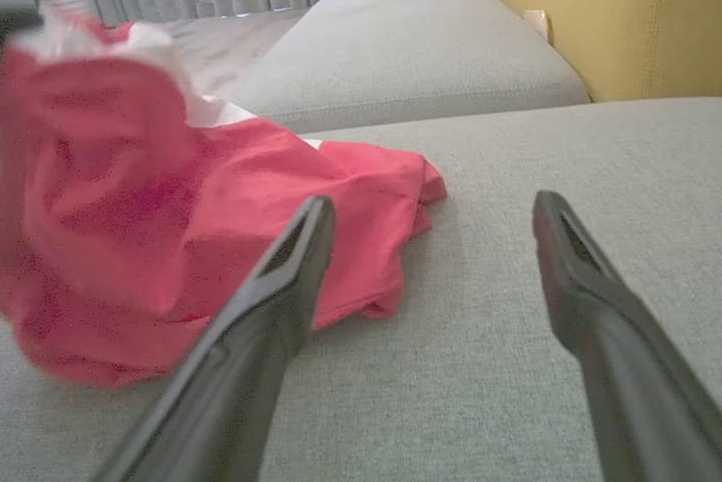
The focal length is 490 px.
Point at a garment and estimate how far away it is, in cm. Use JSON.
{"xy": [153, 183], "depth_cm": 21.2}
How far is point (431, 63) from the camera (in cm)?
73.5
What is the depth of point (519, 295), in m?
0.253
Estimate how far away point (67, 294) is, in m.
0.201
